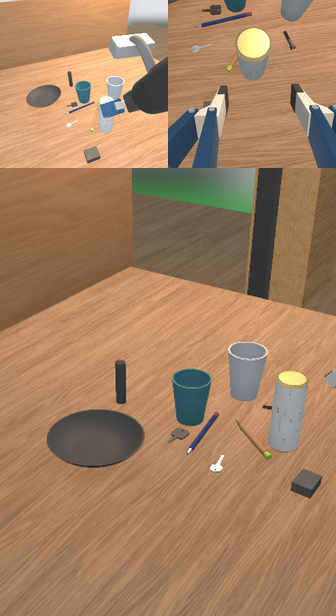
Between the can at column 253, row 51 and the spot at column 282, row 144, the one that lies farther from the camera is the spot at column 282, row 144.
Relative to the camera, the spot at column 247, row 104 sits at a depth of 327mm.
In the real scene, the key at column 198, row 48 and the pen at column 225, row 20 are separated by 93mm, point to point.
Straight-line distance, the can at column 253, row 51 to the bolt at column 289, row 40: 168mm.
Seen from the camera, the pen at column 225, row 20 lies at a depth of 353mm.
The spot at column 272, row 50 lies at roughly 348mm from the camera.
